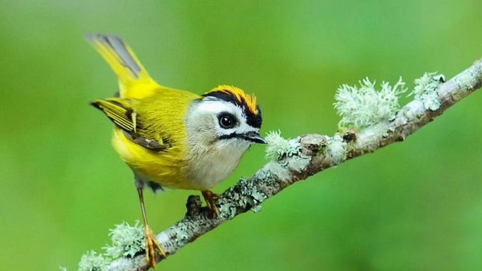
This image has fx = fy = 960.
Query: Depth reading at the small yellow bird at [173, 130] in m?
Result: 0.365
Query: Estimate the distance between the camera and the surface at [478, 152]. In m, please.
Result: 0.394
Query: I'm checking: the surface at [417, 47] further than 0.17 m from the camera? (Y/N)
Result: Y
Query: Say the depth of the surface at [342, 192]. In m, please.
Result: 0.396
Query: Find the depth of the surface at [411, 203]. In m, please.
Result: 0.393
